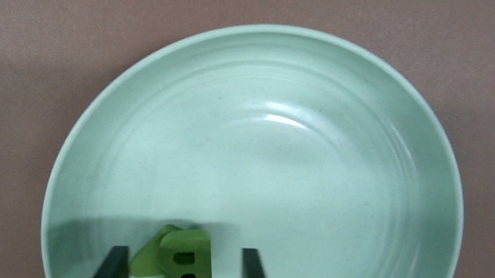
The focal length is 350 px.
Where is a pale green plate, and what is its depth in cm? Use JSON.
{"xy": [277, 148], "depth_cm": 18.0}
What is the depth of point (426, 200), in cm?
17.5
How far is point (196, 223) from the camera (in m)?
0.18
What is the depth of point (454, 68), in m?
0.18
